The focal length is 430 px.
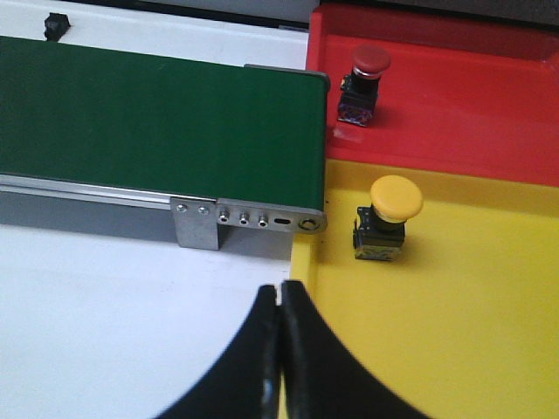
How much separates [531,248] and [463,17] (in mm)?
295

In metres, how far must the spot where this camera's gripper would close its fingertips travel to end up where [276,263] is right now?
0.242

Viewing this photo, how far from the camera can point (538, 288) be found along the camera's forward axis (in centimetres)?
35.8

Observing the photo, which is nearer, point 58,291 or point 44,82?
point 58,291

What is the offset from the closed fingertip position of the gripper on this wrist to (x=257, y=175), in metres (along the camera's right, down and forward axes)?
(-0.018, -0.049, 0.204)

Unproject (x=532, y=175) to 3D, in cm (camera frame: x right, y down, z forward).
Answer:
(22.8, -2.2, 38.8)

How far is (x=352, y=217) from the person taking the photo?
387 millimetres

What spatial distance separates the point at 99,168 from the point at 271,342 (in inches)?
10.53

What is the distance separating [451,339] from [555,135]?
0.925 feet

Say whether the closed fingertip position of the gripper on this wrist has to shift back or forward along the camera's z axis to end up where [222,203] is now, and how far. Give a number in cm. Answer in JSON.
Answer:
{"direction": "forward", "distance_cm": 18.8}

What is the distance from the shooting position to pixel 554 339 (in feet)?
1.091

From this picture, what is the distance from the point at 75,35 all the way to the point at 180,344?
1.316 ft

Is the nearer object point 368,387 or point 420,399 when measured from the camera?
point 368,387

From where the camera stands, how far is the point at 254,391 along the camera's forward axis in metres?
0.067

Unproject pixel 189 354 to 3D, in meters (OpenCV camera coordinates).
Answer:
(-0.063, 0.111, 0.309)

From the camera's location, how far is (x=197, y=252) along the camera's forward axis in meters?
0.358

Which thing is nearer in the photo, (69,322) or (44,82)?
(69,322)

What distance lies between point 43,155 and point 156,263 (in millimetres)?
116

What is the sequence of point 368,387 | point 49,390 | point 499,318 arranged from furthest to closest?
point 499,318, point 49,390, point 368,387

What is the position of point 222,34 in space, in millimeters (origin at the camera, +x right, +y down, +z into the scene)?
(-68, -206, 539)

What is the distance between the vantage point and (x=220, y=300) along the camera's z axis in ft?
1.098

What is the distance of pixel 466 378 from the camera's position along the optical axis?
31.1 centimetres

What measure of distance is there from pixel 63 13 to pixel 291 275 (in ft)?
1.495

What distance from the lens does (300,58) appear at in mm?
522

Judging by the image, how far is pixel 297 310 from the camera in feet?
0.311

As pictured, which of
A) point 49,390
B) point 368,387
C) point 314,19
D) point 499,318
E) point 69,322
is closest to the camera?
point 368,387

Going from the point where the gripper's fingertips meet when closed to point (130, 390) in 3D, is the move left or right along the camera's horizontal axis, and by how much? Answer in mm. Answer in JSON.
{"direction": "left", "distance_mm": 102}
